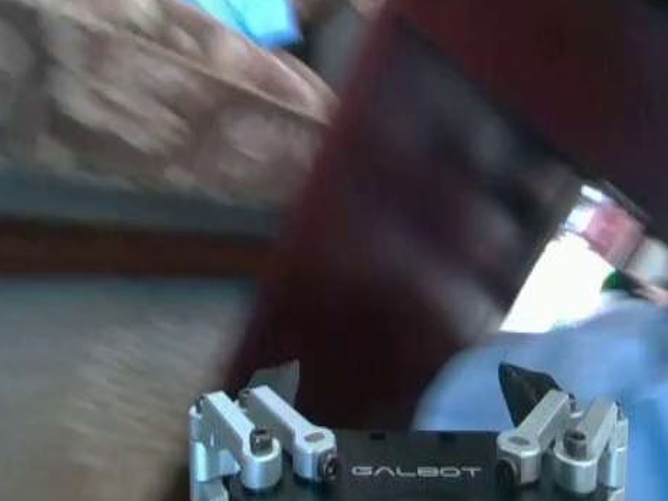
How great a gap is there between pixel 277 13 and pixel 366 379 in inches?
27.55

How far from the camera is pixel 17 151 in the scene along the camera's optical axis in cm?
63.8

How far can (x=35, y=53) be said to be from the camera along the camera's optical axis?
61.1 cm

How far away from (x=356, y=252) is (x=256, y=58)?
479mm

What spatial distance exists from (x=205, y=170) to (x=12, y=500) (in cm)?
44.0

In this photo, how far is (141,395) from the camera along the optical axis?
898 mm

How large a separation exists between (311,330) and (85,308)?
1.890 ft

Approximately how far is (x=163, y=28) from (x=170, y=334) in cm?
49.7

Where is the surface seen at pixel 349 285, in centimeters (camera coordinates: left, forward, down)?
(-1.9, 57.0, 3.2)

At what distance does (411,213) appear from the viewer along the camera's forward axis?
20.55 inches

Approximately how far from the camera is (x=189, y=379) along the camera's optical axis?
38.60 inches

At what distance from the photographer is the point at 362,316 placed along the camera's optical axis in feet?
1.841

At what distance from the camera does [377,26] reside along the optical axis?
535mm

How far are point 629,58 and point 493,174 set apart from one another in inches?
5.70

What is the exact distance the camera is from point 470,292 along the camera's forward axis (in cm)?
48.4

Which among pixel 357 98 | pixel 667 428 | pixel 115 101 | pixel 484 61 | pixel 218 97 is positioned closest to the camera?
pixel 667 428

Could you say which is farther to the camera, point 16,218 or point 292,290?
point 16,218

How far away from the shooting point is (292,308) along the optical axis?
62.1 centimetres

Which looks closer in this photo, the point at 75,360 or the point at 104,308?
the point at 75,360

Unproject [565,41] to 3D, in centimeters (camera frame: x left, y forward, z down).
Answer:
(-21.7, 41.6, -14.7)

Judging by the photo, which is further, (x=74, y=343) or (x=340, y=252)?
(x=74, y=343)

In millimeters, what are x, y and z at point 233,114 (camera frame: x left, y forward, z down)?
(176, 844, -181)

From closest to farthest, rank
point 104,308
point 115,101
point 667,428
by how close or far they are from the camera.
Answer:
point 667,428, point 115,101, point 104,308
